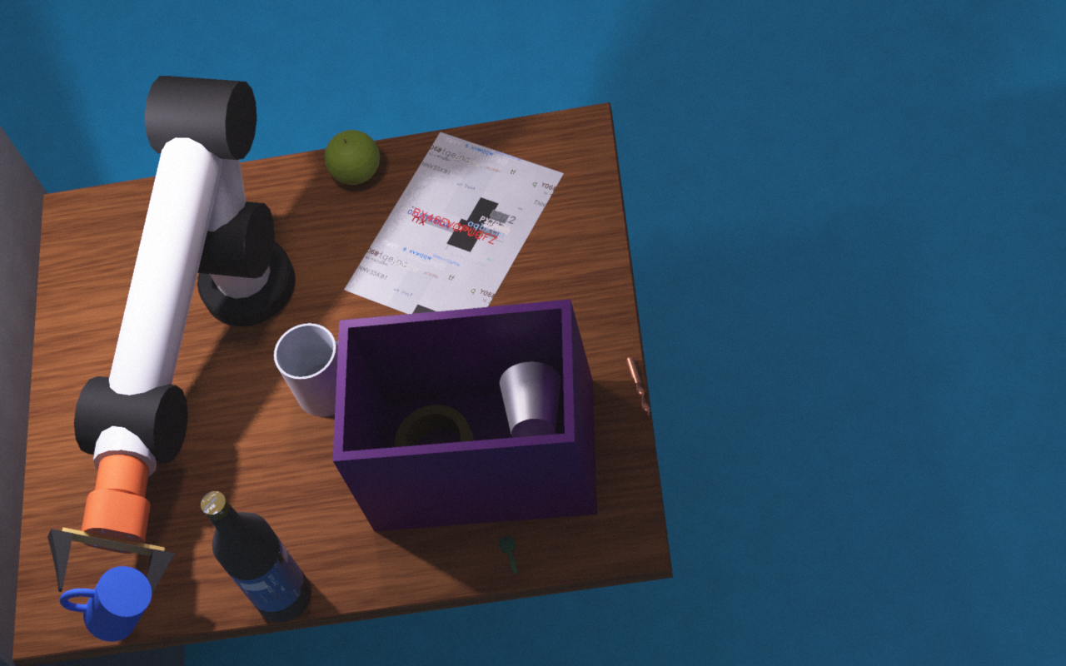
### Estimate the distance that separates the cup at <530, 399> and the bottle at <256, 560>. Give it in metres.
0.40 m

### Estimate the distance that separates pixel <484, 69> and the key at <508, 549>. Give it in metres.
1.53 m

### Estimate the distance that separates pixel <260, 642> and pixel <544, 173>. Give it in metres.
1.02 m

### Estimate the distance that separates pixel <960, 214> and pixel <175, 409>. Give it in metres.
1.58 m

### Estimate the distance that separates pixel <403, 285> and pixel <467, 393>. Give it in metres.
0.22 m

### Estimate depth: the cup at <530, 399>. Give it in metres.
2.29 m

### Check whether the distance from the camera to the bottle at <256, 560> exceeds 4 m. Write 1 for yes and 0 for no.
0

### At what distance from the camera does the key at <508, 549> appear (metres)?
2.34 m

